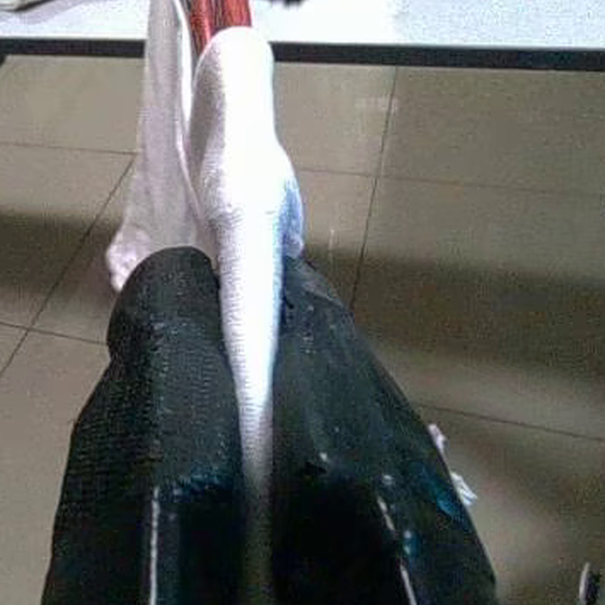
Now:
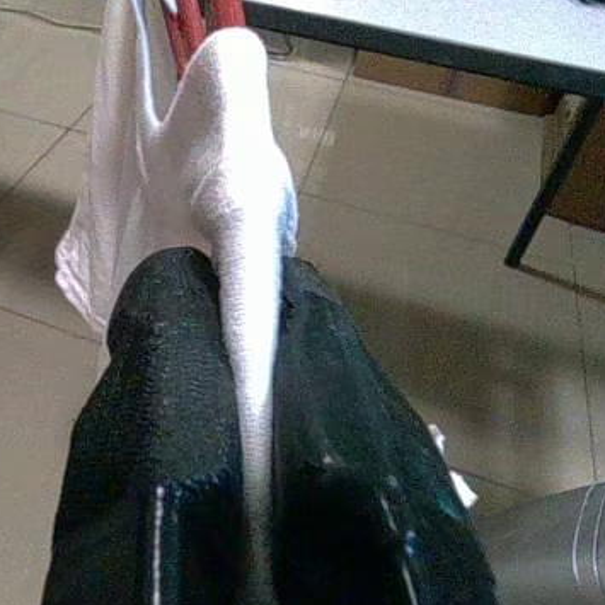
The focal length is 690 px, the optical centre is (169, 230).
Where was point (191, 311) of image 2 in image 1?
on the gripper
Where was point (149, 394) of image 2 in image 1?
on the gripper
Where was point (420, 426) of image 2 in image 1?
on the gripper
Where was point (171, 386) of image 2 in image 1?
on the gripper
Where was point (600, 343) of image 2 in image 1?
out of view
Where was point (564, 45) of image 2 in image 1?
out of view
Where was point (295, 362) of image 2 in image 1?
on the gripper
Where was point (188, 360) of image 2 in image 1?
on the gripper
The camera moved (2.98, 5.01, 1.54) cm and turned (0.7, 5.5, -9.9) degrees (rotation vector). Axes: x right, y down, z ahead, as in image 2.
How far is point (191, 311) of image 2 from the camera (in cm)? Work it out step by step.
Same point in image 1: it moves with the camera, so can't triangulate
Depth ≈ 7.1 cm
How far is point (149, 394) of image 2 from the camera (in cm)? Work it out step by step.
Same point in image 1: it moves with the camera, so can't triangulate
Depth ≈ 6.2 cm
